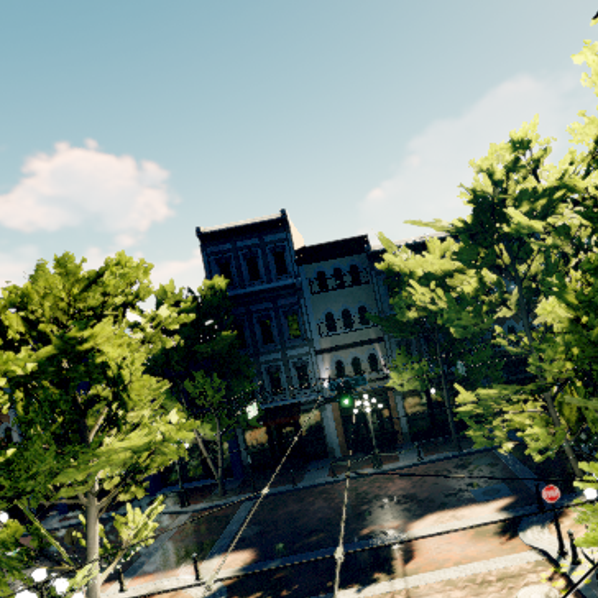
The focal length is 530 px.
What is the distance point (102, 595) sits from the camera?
18.4 metres

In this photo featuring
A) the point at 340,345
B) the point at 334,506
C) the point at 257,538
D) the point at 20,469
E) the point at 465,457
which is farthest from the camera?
the point at 340,345

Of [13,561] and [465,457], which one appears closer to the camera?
[13,561]

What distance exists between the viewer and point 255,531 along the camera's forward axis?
21.3 m

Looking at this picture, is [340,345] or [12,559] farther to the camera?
[340,345]

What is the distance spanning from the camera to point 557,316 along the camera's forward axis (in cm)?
829

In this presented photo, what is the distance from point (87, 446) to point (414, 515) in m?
12.3

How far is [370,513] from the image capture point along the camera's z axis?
20.1 m

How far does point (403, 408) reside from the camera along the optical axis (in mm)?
29475

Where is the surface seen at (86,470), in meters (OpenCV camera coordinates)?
(-4.49, 3.75, 12.07)

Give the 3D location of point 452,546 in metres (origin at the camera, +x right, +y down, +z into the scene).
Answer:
(4.81, 7.68, 15.59)

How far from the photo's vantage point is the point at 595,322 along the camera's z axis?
6753 millimetres

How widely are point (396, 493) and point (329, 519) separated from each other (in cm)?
314

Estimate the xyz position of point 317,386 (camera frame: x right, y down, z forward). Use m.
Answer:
(1.27, 5.12, 30.31)

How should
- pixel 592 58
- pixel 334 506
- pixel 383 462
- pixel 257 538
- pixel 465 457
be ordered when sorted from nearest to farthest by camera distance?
pixel 592 58, pixel 257 538, pixel 334 506, pixel 465 457, pixel 383 462

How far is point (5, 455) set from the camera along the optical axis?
9707mm

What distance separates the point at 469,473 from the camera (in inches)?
861

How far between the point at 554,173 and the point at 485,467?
14.5m

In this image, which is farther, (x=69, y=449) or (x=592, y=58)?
(x=69, y=449)

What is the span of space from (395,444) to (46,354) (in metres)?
22.5

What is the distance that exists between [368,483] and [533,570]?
37.3 ft

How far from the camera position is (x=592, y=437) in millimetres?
13092

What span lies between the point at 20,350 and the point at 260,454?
68.6 ft
